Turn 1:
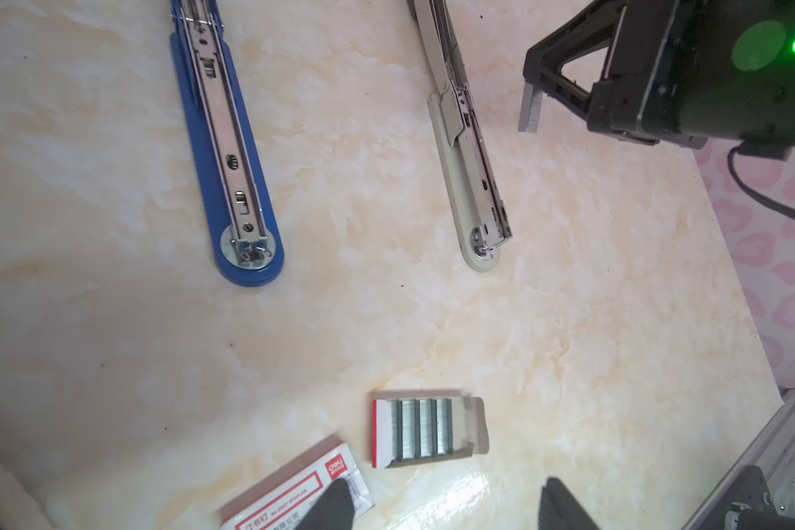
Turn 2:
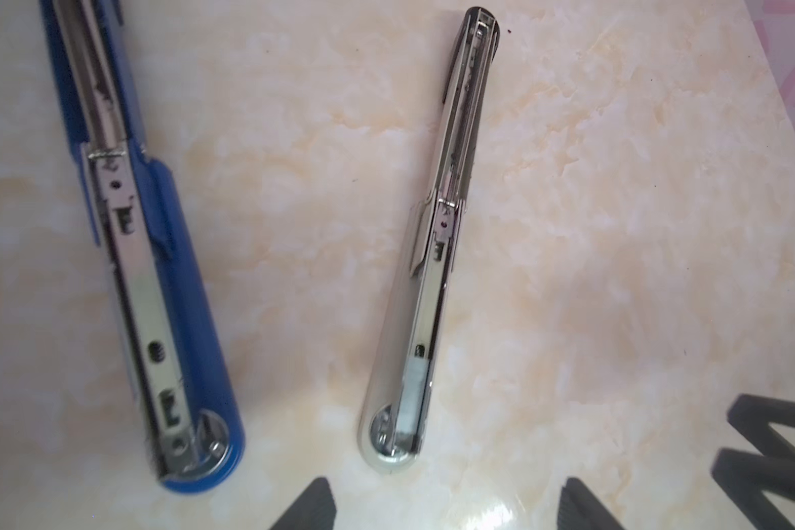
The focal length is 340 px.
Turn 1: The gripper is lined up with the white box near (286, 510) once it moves 8 cm left and 9 cm down.
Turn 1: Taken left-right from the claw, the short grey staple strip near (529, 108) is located 6 cm right.
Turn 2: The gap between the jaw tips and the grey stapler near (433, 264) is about 13 cm.
